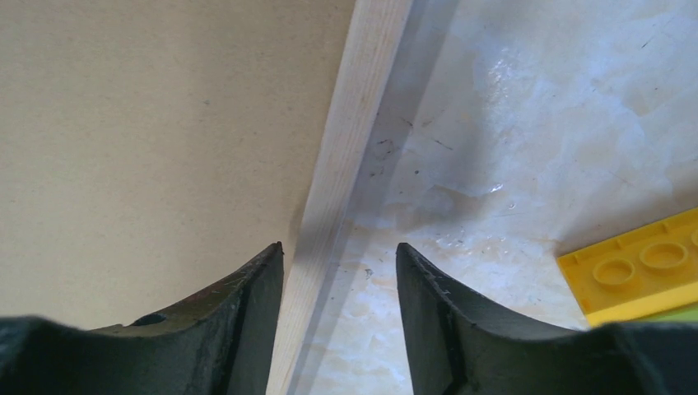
- Along the viewing direction, how far away is the surface at (662, 233)? Reply in plain English.
- Close to 13.1 centimetres.
- Depth to the surface at (370, 332), please. Reply in plain English.
- Maybe 19.6 centimetres.
- From where this photo was taken, how far away is the surface at (593, 209)? Reply in plain English.
- Depth: 13.8 centimetres.
- Is the surface at (455, 299) or the surface at (326, 368) the nearer one? Reply in plain English.
- The surface at (455, 299) is nearer.
- The surface at (441, 186) is how far from the camera? Reply in plain English.
- Approximately 14.5 centimetres.
- What's the distance to the surface at (616, 262) from the camera position? Reply in plain English.
- About 13.3 centimetres.
- need distance the surface at (662, 233) to the surface at (455, 299)
Reply in plain English.
- My estimate is 10.1 centimetres.
